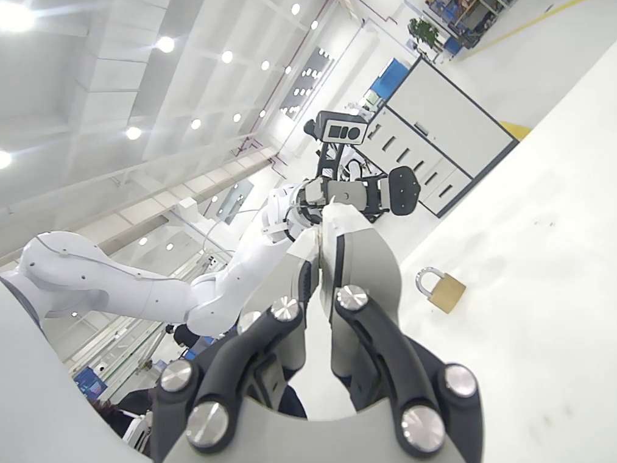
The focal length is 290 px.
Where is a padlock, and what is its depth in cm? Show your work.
Pixel: (449, 289)
Endpoints: (428, 300), (447, 273)
Apparent span = √((447 − 428)² + (300 − 273)²) = 33 px
Real span ≈ 4.3 cm
Distance = focal length × real span ÷ apparent span = 290 × 4.3 ÷ 33 = 37.8 cm
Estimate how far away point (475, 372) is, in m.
0.285
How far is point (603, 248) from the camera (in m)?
0.248
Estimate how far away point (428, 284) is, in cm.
47.1
